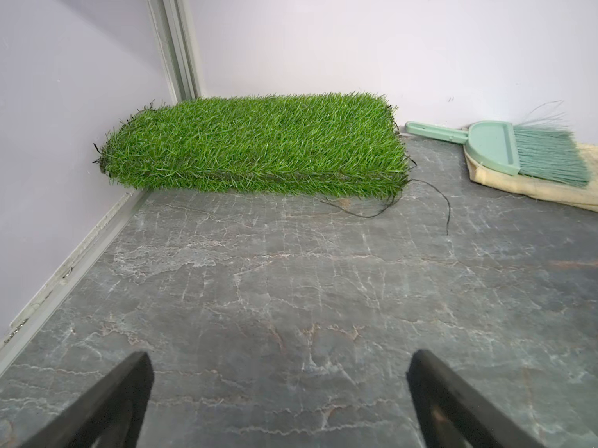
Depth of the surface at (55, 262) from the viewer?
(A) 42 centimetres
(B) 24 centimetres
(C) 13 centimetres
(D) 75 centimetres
B
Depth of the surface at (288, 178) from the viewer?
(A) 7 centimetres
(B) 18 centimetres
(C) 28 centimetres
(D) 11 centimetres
C
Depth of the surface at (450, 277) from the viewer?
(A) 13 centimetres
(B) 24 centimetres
B
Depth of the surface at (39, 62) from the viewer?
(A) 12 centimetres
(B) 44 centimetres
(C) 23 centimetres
C
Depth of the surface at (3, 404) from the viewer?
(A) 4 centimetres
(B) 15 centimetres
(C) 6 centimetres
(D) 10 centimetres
B
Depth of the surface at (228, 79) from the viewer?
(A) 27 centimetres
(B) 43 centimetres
B
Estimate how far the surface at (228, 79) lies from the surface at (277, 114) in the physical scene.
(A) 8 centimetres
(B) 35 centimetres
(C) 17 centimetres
C
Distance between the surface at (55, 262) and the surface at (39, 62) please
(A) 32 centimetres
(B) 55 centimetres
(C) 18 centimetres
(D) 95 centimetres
C
